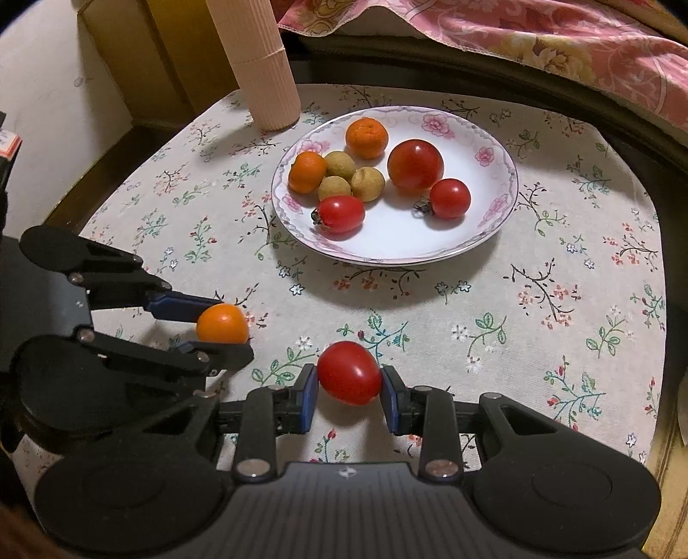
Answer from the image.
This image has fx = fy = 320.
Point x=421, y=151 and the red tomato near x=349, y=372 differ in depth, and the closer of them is the red tomato near x=349, y=372.
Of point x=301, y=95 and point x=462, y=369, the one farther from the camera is point x=301, y=95.
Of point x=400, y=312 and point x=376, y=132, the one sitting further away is point x=376, y=132.
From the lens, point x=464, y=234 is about 20 cm away.
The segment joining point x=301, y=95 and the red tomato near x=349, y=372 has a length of 36 cm.
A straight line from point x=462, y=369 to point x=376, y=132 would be 19 cm long.
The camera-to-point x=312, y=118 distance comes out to 33 cm.
